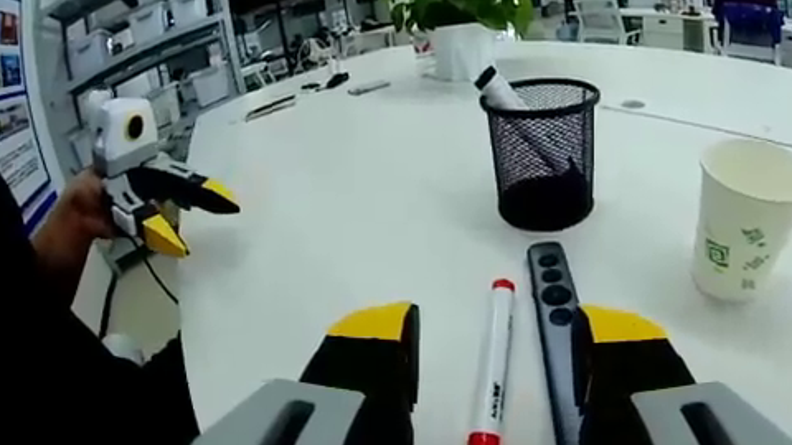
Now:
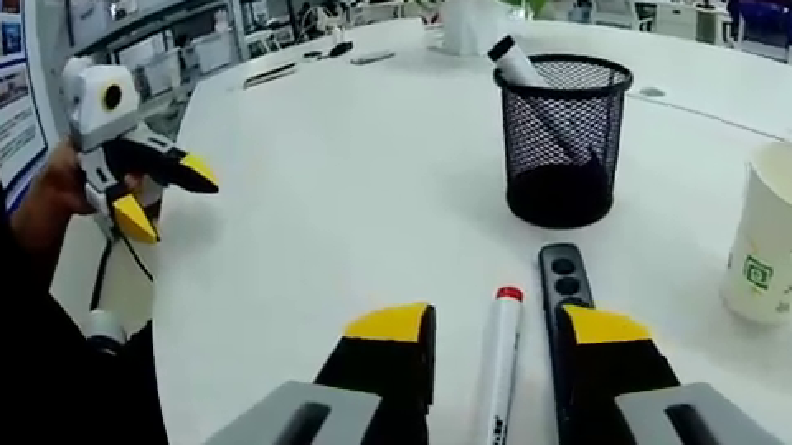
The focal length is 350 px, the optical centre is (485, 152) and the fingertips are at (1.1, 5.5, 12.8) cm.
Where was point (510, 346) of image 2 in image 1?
[504, 325]
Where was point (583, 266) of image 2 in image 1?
[565, 259]
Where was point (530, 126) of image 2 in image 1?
[514, 144]
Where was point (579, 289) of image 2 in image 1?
[562, 278]
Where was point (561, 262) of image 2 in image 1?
[546, 258]
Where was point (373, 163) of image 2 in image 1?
[377, 185]
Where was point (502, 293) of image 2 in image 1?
[497, 285]
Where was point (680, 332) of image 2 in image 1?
[656, 311]
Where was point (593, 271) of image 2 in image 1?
[575, 263]
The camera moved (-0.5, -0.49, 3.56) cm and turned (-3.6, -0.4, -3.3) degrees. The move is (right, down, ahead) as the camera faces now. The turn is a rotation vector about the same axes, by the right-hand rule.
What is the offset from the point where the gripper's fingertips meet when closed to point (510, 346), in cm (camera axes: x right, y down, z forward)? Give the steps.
Same point in image 1: (504, 325)
Lens distortion: too large to triangulate
Depth ≈ 13.8 cm
Right of the camera ≈ 1.1 cm
Down from the camera ≈ 8.7 cm
From the fingertips = (right, down, depth) - fingertips = (1.1, 8.7, 13.8) - (1.1, 5.5, 12.8) = (0.0, 3.2, 1.0) cm
Between the fingers? no
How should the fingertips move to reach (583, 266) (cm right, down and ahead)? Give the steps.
Same point in image 1: (565, 259)
Lens distortion: small
Corrected for the turn = (565, 259) rotated by (3.6, 0.4, 3.3) degrees = (561, 240)
Shift in y = 240 - 266 = -26 px
Pixels from centre = 240 - 152 = 88 px
Depth = (focal length · move down - pixels from centre · move ahead) / shift = (350 · (-0.49) - 88 · 3.56) / (-26) = (-171.5 - 313.28) / (-26) = -484.78 / (-26) = 18.6 cm
Right of the camera ≈ 5.6 cm
Down from the camera ≈ 6.5 cm
From the fingertips = (right, down, depth) - fingertips = (5.6, 6.5, 18.6) - (1.1, 5.5, 12.8) = (4.5, 1.0, 5.8) cm
Between the fingers? no
